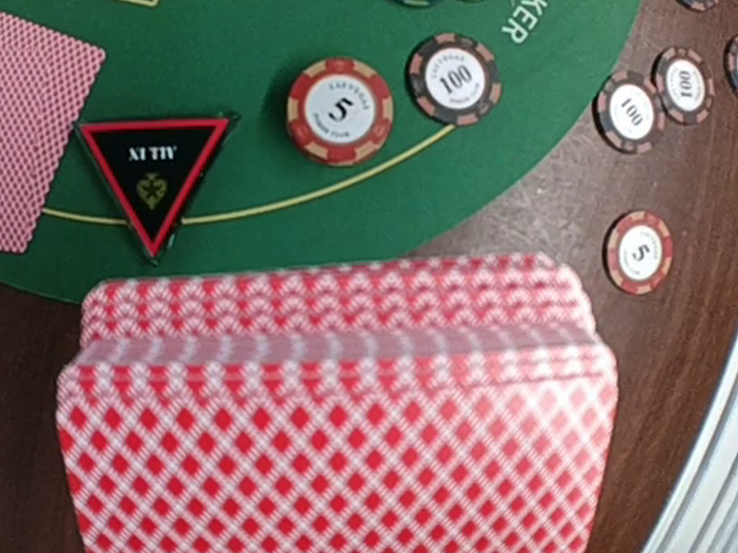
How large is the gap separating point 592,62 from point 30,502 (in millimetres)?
341

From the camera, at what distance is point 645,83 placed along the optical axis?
9.35 inches

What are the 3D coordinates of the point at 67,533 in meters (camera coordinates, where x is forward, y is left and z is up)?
(0.228, 0.147, -0.128)

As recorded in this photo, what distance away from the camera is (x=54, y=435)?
22.1 cm

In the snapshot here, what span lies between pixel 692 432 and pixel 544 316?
0.894ft

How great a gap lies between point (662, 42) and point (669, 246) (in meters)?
0.103

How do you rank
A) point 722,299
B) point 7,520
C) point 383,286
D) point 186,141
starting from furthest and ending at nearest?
point 722,299
point 7,520
point 186,141
point 383,286

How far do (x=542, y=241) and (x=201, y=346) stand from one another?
20.9cm

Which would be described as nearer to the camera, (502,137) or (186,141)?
(186,141)

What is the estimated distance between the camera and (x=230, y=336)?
0.061m

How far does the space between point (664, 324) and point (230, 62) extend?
0.786ft

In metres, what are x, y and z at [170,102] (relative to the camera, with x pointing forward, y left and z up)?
(0.209, 0.080, 0.071)

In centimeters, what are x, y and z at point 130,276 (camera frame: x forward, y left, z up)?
(21.6, 9.8, 0.0)

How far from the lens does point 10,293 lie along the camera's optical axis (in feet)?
0.691

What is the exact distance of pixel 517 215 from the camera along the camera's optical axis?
239 millimetres

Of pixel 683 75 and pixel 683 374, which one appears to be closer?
pixel 683 75

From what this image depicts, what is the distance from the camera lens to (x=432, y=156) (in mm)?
228

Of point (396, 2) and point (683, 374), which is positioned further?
point (683, 374)

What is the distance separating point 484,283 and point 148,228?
0.559 ft

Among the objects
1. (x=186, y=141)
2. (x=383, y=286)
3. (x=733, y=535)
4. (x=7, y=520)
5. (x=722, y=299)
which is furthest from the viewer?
(x=733, y=535)

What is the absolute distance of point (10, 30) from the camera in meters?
0.193

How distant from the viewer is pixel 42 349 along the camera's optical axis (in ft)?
0.708

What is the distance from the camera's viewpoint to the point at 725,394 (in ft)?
0.891
